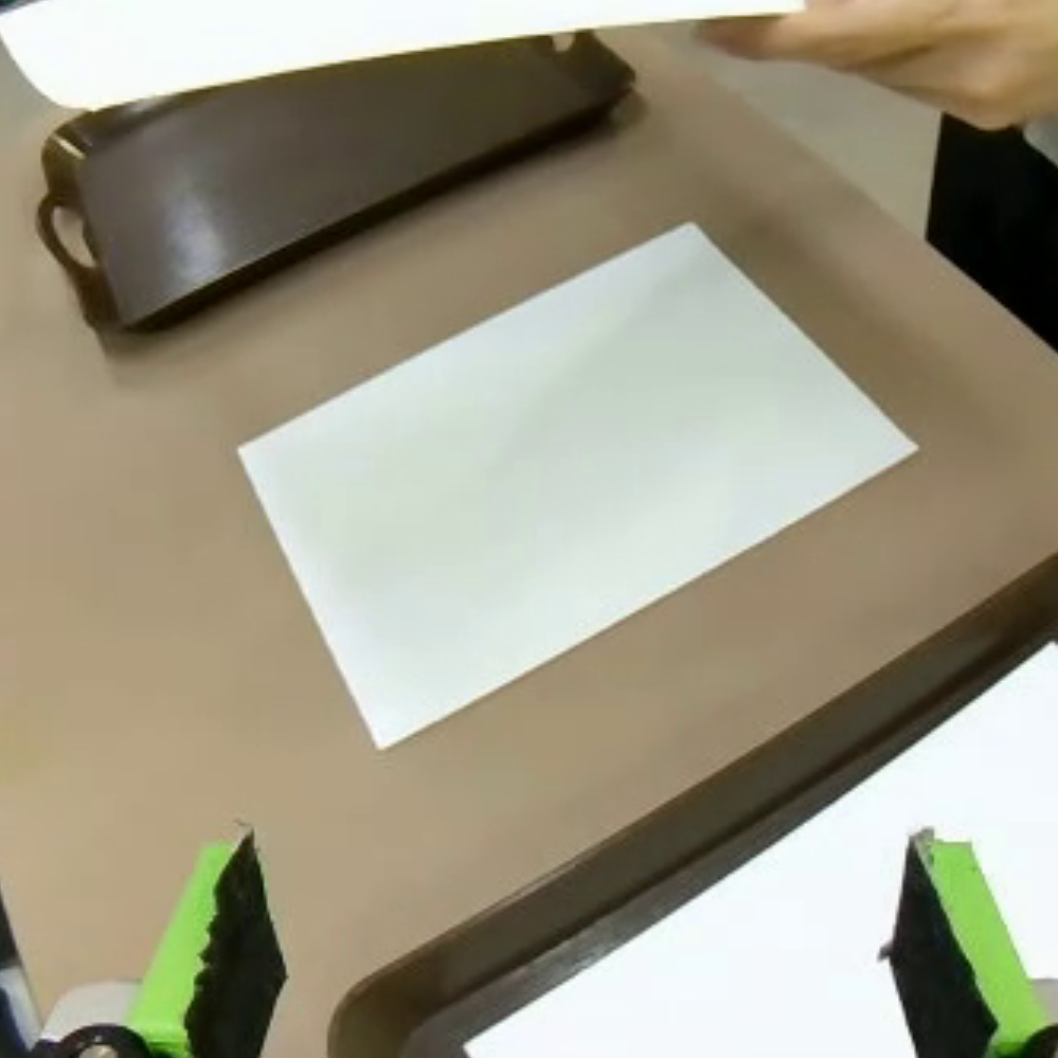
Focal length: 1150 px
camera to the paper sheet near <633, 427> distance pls 582mm, roughly.
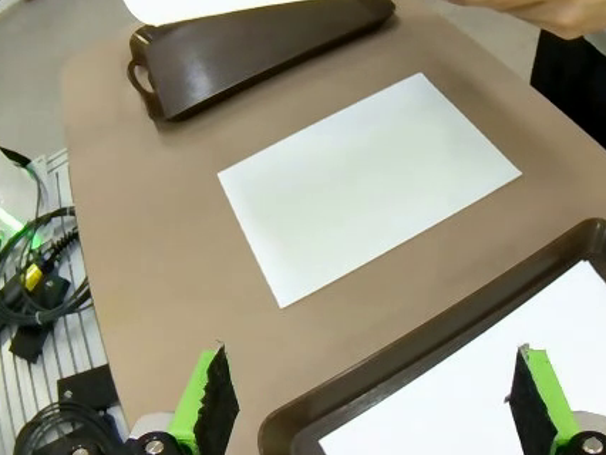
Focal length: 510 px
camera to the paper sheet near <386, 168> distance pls 581mm, roughly.
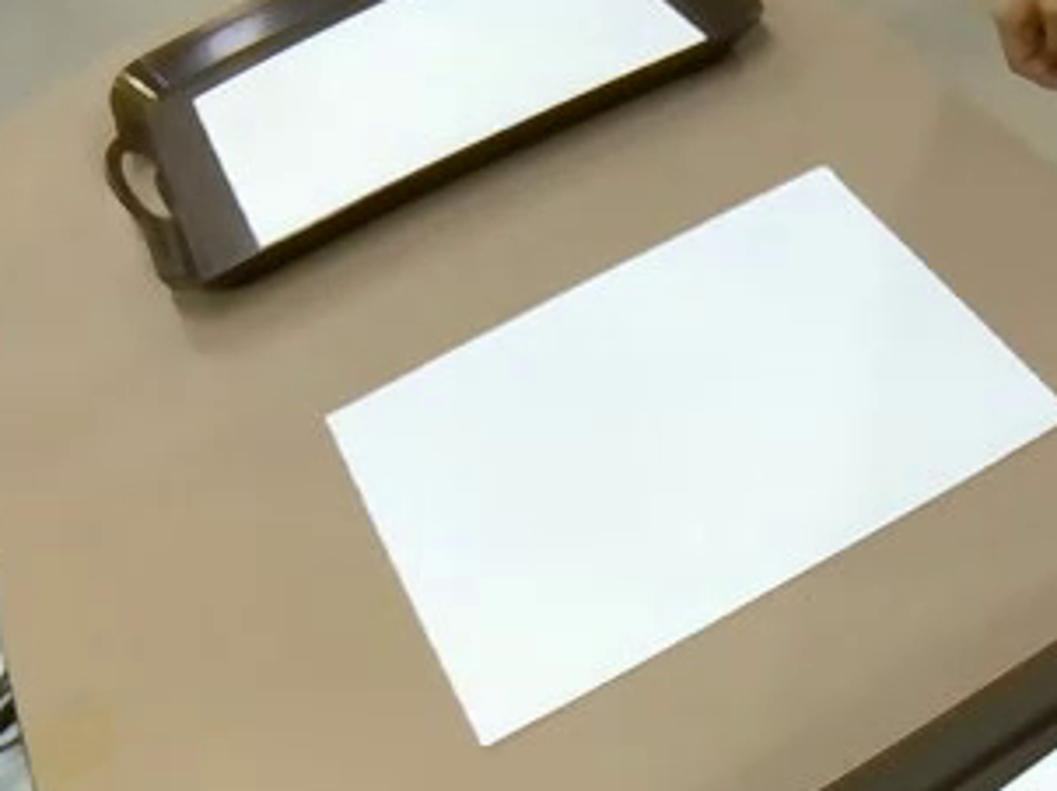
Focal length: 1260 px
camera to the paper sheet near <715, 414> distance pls 579mm, roughly.
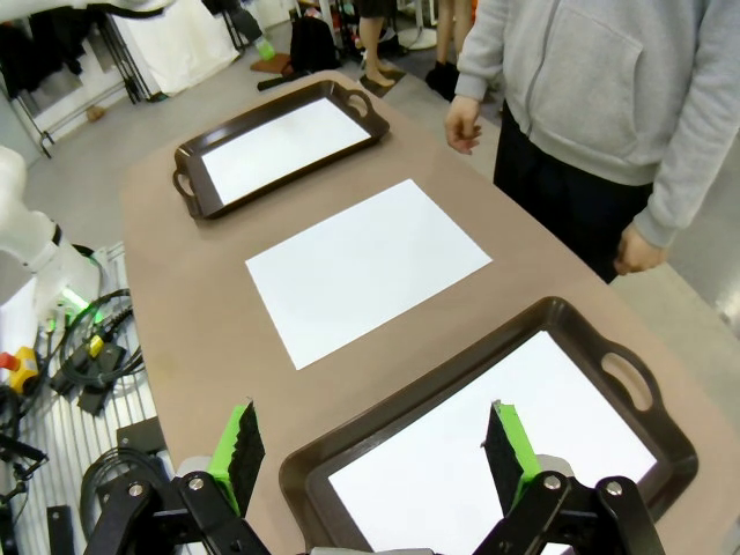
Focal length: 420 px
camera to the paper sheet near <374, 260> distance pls 579mm, roughly.
